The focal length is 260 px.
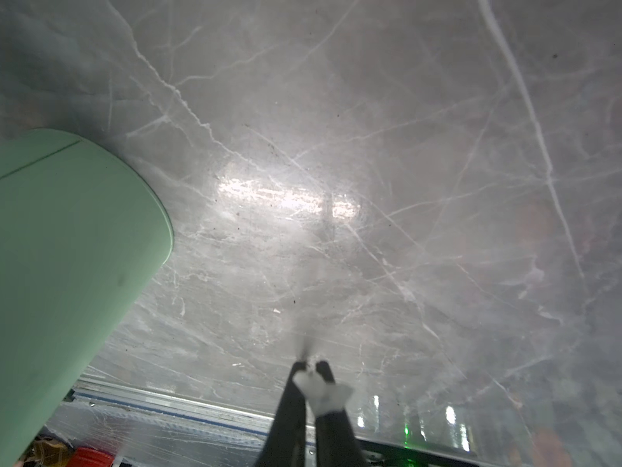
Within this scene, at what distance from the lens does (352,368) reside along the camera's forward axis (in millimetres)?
257

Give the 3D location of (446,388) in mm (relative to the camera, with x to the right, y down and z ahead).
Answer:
(128, 137, 257)

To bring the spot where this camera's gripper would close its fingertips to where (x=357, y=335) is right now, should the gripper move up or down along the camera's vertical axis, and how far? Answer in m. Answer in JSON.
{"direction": "down", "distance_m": 0.030}

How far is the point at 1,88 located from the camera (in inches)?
4.96

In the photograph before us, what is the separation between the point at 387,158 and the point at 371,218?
34mm

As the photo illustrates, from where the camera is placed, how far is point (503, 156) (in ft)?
0.397

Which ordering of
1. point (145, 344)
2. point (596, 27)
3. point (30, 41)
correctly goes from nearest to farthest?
point (596, 27) < point (30, 41) < point (145, 344)

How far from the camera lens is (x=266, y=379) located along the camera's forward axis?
29.6 cm

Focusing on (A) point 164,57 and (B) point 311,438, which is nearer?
(B) point 311,438

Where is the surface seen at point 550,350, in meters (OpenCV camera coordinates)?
(0.179, 0.082, 0.203)

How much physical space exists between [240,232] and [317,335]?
0.376 feet

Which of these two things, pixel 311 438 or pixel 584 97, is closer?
pixel 311 438

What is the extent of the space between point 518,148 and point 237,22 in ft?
0.425

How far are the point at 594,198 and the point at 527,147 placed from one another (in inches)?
1.80

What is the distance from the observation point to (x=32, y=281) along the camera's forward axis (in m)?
0.100

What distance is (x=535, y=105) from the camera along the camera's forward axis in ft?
0.352

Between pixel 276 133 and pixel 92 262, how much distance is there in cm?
10.3

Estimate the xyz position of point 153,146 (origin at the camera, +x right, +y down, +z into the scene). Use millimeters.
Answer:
(-84, -44, 136)

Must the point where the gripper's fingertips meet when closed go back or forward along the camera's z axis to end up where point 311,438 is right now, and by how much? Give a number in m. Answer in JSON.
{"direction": "back", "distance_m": 0.033}

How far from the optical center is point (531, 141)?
0.116 metres

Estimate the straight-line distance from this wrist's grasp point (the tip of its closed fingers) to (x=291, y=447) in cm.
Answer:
3.4

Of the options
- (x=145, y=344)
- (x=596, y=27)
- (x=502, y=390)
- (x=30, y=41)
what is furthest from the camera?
(x=145, y=344)

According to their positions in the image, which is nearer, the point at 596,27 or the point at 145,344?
the point at 596,27

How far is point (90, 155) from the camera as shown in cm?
13.2

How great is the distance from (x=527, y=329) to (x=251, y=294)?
201mm

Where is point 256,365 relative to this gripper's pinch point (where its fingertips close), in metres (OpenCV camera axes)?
(-0.056, 0.081, 0.181)

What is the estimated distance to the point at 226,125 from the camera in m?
0.125
